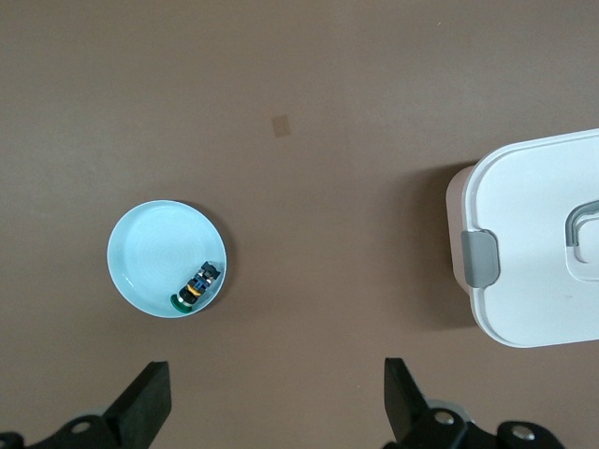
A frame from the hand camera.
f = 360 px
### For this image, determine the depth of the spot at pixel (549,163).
0.380 m.

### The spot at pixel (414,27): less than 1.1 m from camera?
Yes.

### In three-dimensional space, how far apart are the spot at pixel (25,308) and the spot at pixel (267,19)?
0.598 m.

